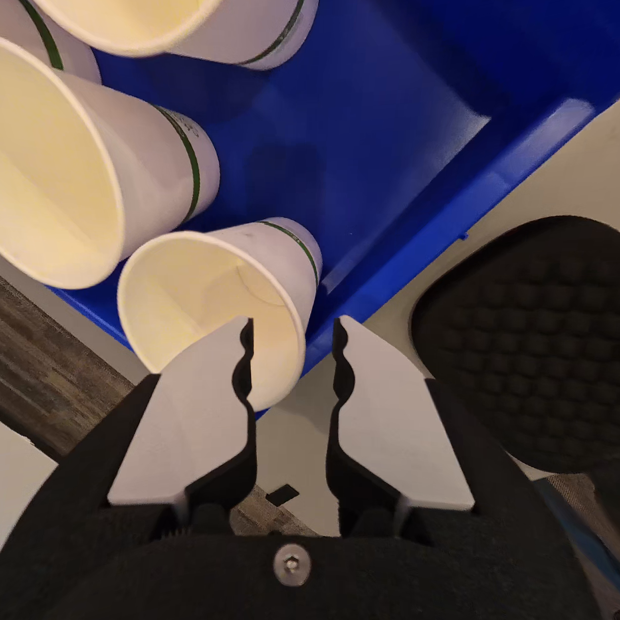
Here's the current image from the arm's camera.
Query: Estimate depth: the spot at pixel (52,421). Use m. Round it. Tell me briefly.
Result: 1.79 meters.
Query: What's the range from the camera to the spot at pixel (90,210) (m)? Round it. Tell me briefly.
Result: Roughly 0.14 meters.
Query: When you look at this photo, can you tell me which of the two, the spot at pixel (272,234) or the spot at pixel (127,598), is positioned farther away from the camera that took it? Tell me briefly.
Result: The spot at pixel (272,234) lies farther out.
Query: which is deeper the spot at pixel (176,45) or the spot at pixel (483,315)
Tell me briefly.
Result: Looks like the spot at pixel (483,315).
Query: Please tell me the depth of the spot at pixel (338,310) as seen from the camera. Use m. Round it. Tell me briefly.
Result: Roughly 0.19 meters.
